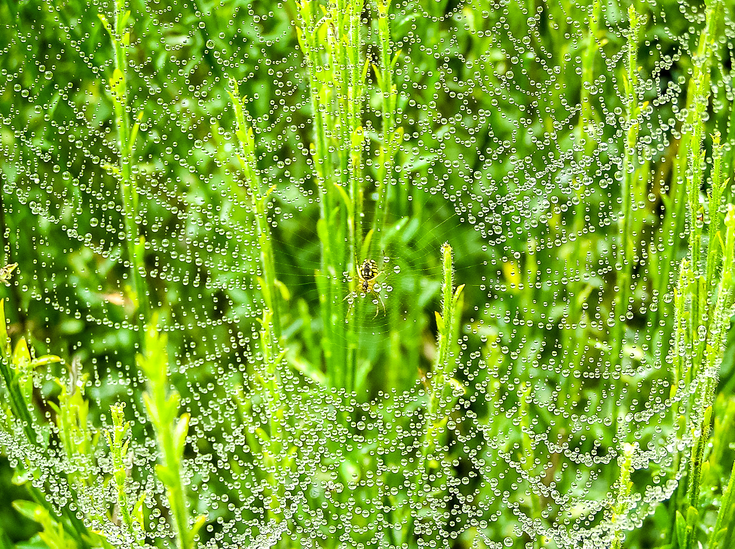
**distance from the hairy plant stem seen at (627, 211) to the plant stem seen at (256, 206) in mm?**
109

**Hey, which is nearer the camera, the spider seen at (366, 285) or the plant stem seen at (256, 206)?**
plant stem

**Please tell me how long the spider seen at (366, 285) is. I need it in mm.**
19

